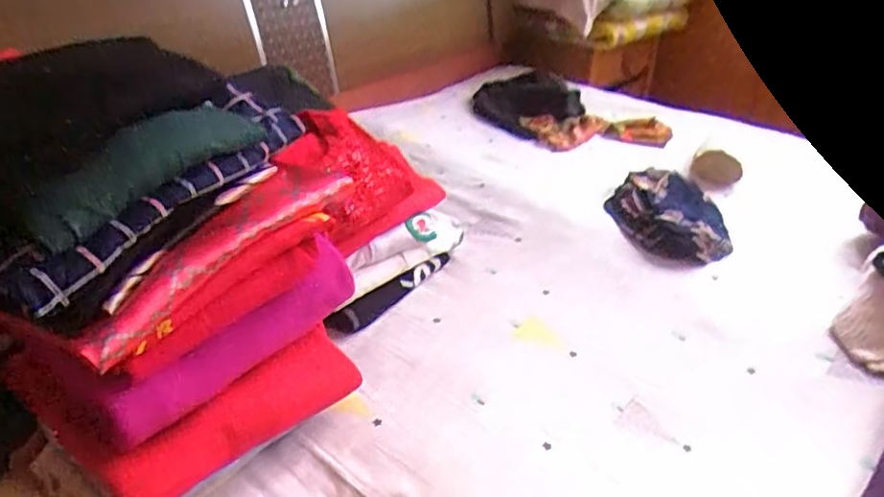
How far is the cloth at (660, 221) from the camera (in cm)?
101.1
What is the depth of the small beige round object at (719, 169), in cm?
114.0
